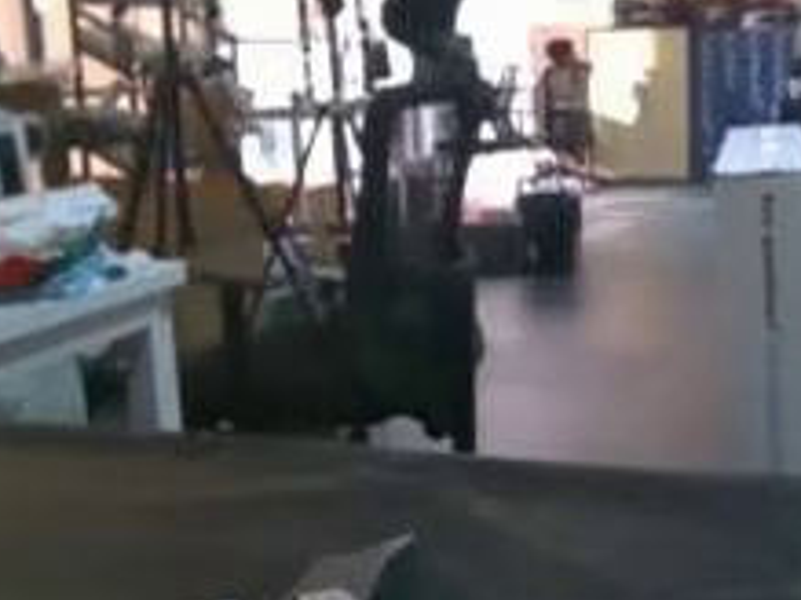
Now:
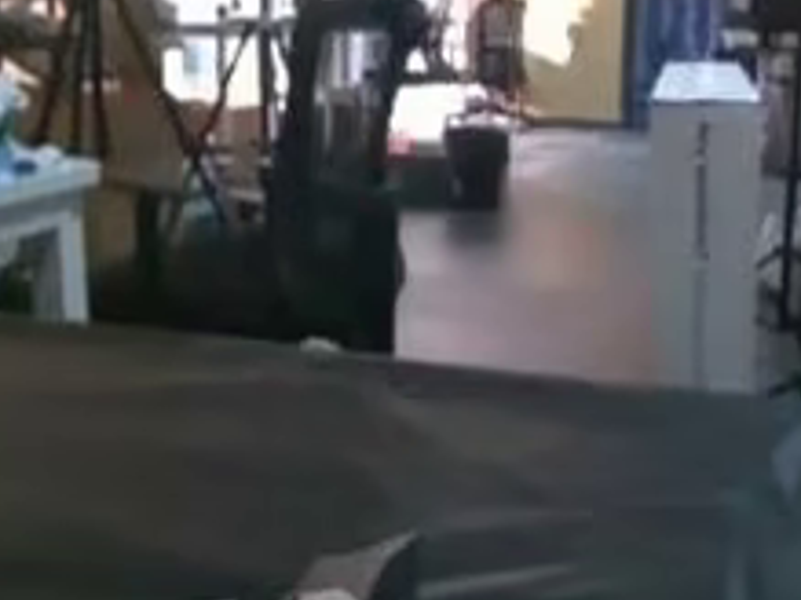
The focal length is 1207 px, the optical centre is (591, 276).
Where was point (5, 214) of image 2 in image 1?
[100, 318]
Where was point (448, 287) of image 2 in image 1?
[526, 354]
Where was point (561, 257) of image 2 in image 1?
[637, 319]
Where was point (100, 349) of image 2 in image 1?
[193, 461]
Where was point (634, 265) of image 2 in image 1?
[711, 322]
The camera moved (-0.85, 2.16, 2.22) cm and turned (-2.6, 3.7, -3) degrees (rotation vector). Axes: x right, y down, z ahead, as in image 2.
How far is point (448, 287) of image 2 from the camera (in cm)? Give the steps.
In image 1: (526, 354)
Lens distortion: small
Without the rotation = (526, 354) rotated by (2.6, -3.7, 3) degrees = (445, 294)
Disparity in y = 294 - 287 = 7 px, too small to triangulate
Depth by eye ≈ 391.3 cm
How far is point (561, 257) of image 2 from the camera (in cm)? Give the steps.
In image 1: (637, 319)
Lens distortion: small
Without the rotation = (637, 319) rotated by (2.6, -3.7, 3) degrees = (558, 265)
Disparity in y = 265 - 257 = 8 px, too small to triangulate
Depth by eye ≈ 436.5 cm
